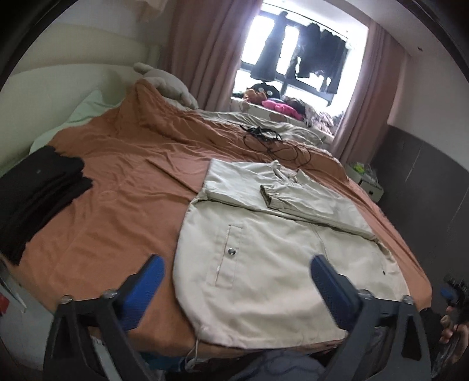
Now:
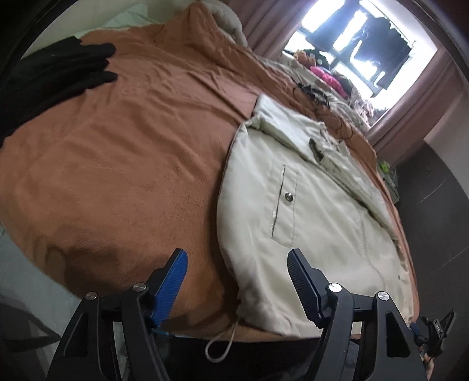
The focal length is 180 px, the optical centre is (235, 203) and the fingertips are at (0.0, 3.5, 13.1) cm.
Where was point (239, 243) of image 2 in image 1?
[186, 294]
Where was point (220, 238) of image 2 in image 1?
[176, 293]
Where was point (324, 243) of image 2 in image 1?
[267, 278]
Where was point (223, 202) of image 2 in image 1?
[175, 271]
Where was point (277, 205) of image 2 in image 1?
[221, 260]
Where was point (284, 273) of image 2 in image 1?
[227, 307]
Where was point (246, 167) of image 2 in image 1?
[192, 241]
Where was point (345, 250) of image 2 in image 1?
[297, 276]
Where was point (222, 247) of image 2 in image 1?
[178, 298]
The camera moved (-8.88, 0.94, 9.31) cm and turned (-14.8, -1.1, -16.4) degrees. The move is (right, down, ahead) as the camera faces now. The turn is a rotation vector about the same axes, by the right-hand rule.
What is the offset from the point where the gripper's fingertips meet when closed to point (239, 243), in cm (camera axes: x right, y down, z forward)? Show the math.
Same point in image 1: (186, 294)
Lens distortion: too large to triangulate
Depth ≈ 14.2 cm
Right of the camera = (x - centre x) · depth / focal length = (239 - 235) · 14.2 / 180 = 0.3 cm
Down from the camera = (y - centre y) · depth / focal length = (243 - 203) · 14.2 / 180 = 3.2 cm
Offset = (right, down, depth) - fingertips = (0.3, 3.2, 14.2) - (0.0, 3.5, 13.1) = (0.3, -0.3, 1.1) cm
If I closed now, would that point be between the fingertips? maybe
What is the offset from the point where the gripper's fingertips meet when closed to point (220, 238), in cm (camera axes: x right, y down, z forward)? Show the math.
Same point in image 1: (176, 293)
Lens distortion: too large to triangulate
Depth ≈ 14.8 cm
Right of the camera = (x - centre x) · depth / focal length = (220 - 235) · 14.8 / 180 = -1.2 cm
Down from the camera = (y - centre y) · depth / focal length = (238 - 203) · 14.8 / 180 = 2.9 cm
Offset = (right, down, depth) - fingertips = (-1.2, 2.9, 14.8) - (0.0, 3.5, 13.1) = (-1.2, -0.6, 1.7) cm
If I closed now, would that point be between the fingertips? no
